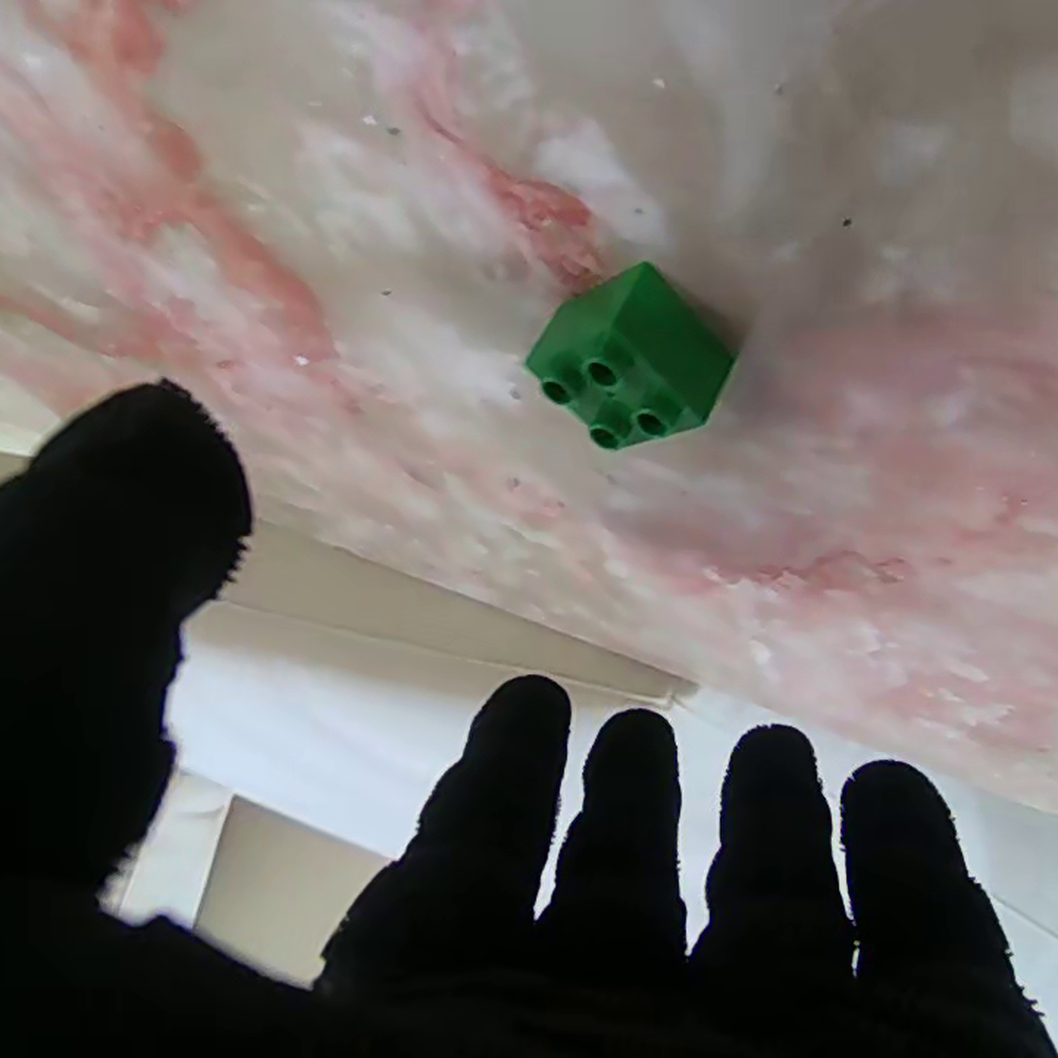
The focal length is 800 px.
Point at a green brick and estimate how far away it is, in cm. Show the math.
Pixel: (631, 356)
Endpoints: (569, 299), (701, 427)
Size in the image = sqrt((701 - 569)**2 + (427 - 299)**2) = 184 px
Real size ~ 4.5 cm
Distance from the camera = focal length * real size / size in the image = 800 * 4.5 / 184 = 19.6 cm
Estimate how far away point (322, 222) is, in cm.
21.6
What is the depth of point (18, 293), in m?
0.331
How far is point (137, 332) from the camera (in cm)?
32.0
